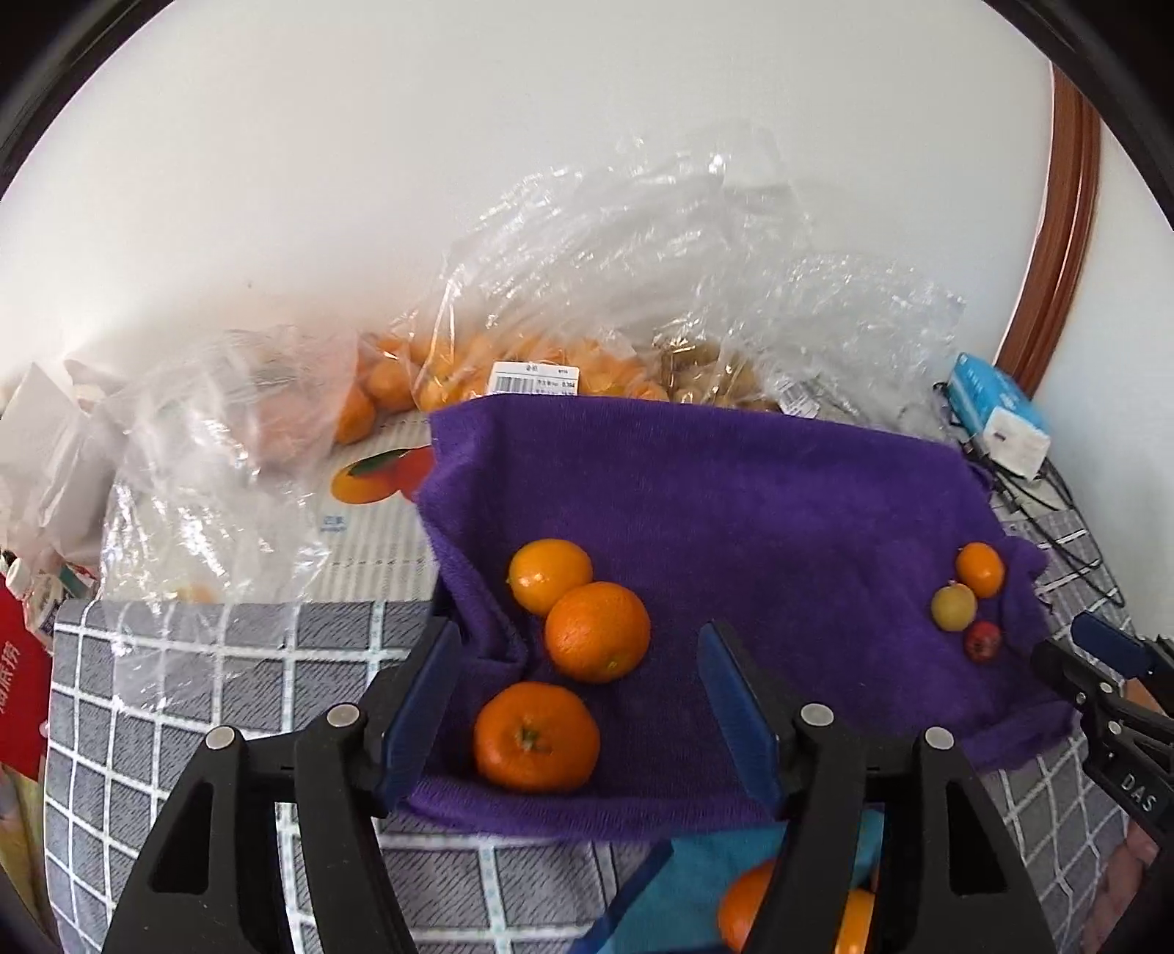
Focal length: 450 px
Prompt: Keeping the small orange located at (601, 627) where it is, which way must the purple towel located at (813, 534) be moved to reach it, right or left?
A) right B) left
Response: B)

Prompt: Thinking about the purple towel located at (813, 534), would the small orange located at (601, 627) need to go farther away from the camera or closer to the camera to end up in the same spot?
A) farther B) closer
Response: A)

Prompt: Is the small orange located at (601, 627) too wide to fit in the gripper, which opens to 2.4 cm?
A) No B) Yes
Response: B)

